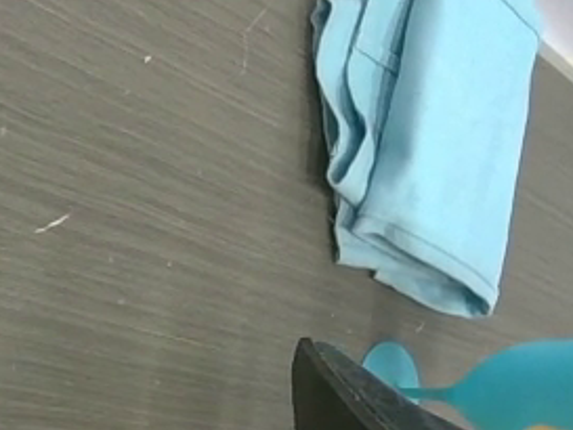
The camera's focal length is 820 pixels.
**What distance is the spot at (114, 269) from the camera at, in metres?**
The depth is 0.459 m.

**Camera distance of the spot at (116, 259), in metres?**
Estimated at 0.460 m.

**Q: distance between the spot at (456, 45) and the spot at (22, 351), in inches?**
Close to 15.5 in.

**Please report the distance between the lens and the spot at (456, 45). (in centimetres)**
Maybe 63.5 cm.

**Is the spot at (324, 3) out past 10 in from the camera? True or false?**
True

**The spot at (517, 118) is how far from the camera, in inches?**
It's about 27.3 in away.

